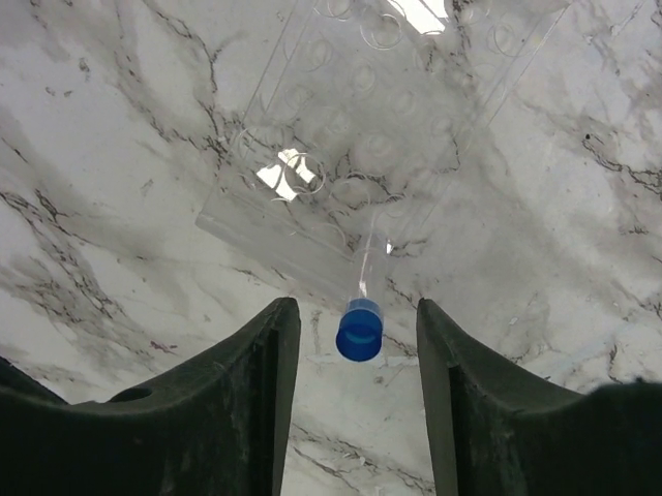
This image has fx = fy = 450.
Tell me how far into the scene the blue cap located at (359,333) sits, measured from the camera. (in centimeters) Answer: 12.4 cm.
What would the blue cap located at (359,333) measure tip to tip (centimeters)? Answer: 1.8 cm.
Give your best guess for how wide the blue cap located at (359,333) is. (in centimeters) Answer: 1.2 cm.
